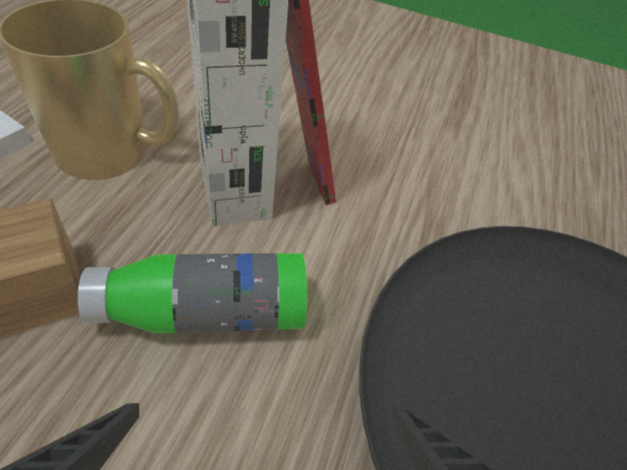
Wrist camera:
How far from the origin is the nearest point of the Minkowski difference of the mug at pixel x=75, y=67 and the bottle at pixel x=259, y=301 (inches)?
3.9
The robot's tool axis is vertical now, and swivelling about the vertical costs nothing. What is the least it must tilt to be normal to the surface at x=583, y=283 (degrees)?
0
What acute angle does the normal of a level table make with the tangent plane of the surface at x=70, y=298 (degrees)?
0
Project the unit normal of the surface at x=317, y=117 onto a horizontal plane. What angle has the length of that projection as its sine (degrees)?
90
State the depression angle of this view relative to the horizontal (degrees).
49
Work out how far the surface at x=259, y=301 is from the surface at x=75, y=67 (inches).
6.8
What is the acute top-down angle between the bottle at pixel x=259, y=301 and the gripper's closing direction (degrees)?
5
